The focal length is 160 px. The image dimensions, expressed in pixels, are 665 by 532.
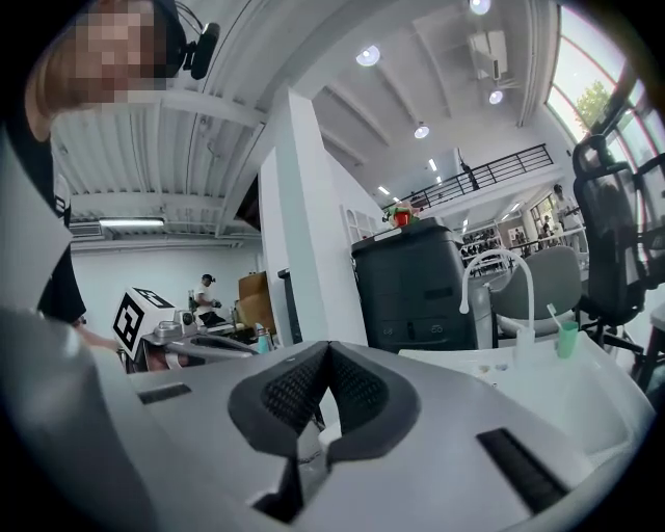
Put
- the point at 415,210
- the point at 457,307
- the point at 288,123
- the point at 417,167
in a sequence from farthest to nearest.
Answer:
1. the point at 417,167
2. the point at 288,123
3. the point at 415,210
4. the point at 457,307

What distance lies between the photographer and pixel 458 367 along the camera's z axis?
37.0cm

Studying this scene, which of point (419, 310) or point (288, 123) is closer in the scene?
point (419, 310)

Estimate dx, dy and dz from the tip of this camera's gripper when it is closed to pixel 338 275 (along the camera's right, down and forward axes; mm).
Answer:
(43, 5, 609)

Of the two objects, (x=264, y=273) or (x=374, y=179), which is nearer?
(x=264, y=273)

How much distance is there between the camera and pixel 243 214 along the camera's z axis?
2.895 metres

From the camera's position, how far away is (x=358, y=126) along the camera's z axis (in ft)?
13.144

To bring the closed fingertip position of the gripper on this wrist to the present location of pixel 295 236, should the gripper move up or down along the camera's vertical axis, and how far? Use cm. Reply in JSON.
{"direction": "up", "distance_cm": 18.2}

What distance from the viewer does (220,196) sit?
2469 mm

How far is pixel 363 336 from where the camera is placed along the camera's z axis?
0.744 meters

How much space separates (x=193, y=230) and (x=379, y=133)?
20.470ft

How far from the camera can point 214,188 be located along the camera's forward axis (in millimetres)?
2201

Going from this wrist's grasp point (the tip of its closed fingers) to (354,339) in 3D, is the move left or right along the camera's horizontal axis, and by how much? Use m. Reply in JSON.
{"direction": "right", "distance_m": 0.123}

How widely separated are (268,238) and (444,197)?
6.442m

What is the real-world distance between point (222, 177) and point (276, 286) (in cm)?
205.4

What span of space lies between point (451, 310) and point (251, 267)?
14.224 ft

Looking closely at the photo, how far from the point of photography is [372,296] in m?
0.803

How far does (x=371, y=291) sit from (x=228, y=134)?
7.511 ft

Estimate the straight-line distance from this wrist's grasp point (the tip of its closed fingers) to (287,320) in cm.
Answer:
150.7

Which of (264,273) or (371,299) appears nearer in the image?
(371,299)

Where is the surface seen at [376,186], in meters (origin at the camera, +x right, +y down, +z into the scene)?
(1.930, -3.208, 6.010)

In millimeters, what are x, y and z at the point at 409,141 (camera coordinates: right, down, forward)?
(2835, -4337, 4403)

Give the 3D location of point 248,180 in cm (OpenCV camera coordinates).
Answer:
(-116.9, -119.4, 194.9)

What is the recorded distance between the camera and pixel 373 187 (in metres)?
6.070

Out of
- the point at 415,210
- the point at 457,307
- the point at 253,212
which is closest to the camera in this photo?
the point at 457,307

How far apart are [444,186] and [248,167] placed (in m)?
6.607

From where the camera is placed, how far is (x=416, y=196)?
18.860 ft
